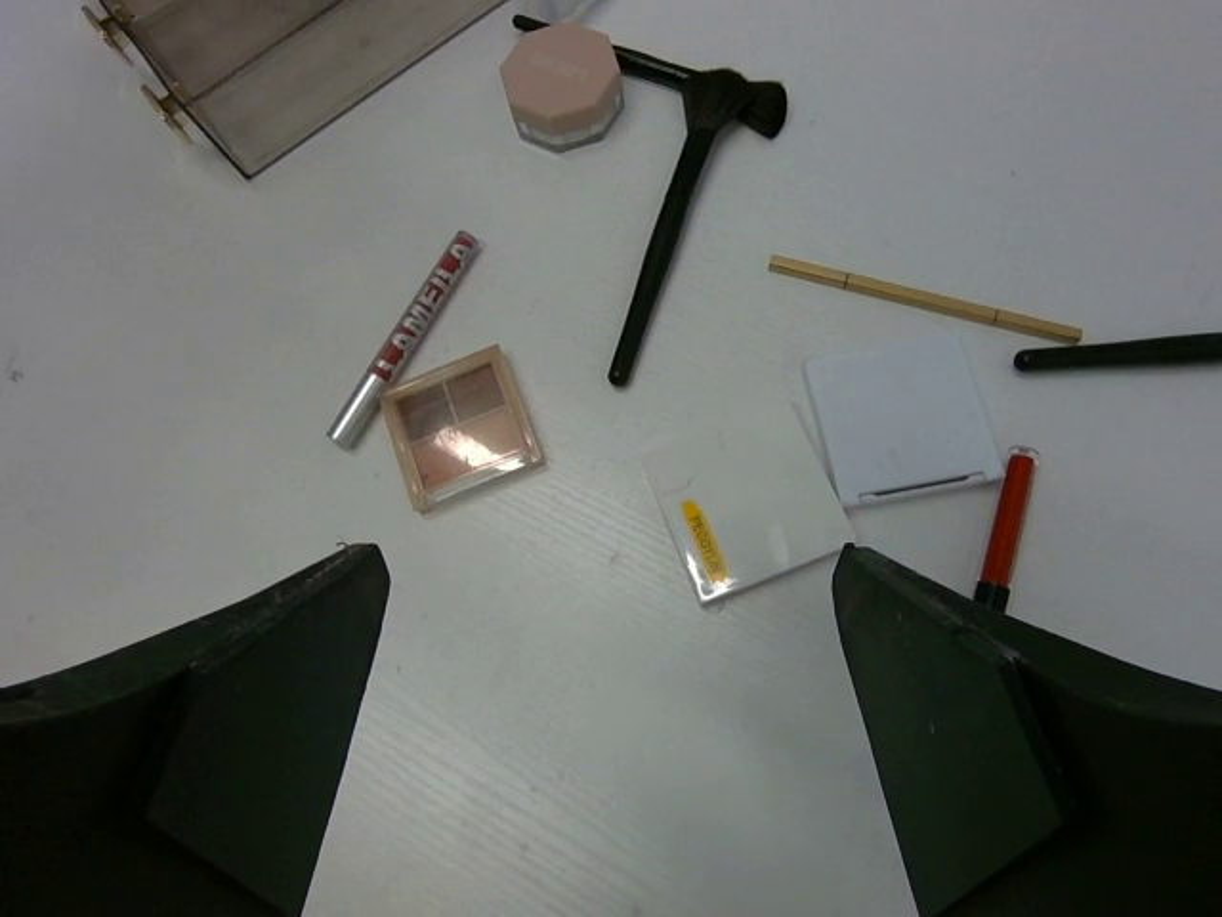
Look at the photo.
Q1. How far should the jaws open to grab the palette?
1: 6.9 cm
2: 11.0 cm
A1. 1

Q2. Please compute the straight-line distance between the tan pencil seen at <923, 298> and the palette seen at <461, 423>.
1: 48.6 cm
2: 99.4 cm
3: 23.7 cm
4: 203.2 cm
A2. 3

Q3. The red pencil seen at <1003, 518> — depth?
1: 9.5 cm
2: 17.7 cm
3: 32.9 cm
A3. 3

